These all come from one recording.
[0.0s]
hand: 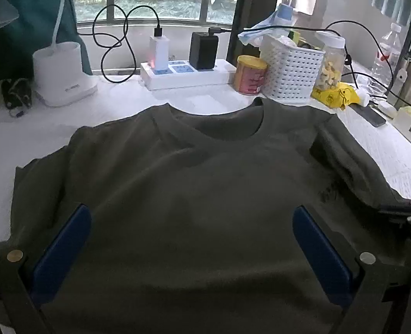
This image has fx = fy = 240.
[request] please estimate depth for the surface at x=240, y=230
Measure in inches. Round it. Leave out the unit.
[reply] 8
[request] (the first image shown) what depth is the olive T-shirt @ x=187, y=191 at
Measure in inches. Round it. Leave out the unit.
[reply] 9
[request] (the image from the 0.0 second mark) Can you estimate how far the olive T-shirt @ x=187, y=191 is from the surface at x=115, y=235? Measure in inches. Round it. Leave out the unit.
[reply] 3
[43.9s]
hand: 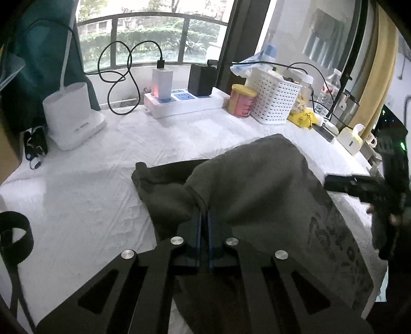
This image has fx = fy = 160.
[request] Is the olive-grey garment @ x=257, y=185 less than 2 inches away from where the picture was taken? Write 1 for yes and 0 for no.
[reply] 0
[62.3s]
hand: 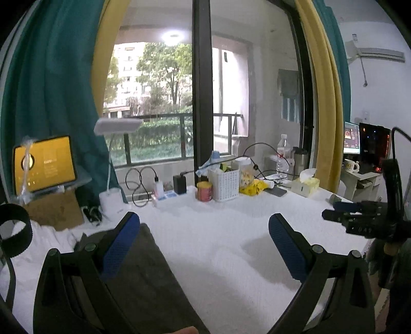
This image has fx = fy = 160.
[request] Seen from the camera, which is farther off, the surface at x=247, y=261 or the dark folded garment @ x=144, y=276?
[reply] surface at x=247, y=261
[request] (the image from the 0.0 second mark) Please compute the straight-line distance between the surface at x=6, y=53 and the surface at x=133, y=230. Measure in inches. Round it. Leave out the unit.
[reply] 15
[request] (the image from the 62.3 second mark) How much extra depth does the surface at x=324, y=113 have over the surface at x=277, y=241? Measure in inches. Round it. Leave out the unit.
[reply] 21
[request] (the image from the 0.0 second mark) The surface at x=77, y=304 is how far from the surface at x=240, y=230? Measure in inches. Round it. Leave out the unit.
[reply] 6
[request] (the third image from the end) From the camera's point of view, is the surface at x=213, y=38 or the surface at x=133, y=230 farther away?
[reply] surface at x=213, y=38
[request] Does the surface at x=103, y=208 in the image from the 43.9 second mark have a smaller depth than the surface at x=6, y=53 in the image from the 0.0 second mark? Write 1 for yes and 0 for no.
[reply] 1
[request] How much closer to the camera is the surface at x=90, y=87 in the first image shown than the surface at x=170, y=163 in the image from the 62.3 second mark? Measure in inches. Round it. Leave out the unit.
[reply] 11
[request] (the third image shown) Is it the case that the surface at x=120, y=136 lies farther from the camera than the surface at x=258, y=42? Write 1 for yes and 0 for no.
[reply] 0
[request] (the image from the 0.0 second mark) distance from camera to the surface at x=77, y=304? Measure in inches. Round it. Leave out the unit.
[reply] 5
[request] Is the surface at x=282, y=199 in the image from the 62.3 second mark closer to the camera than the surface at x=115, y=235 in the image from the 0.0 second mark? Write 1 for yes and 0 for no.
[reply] 0
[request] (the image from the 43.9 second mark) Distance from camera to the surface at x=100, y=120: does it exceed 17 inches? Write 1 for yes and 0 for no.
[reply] 0
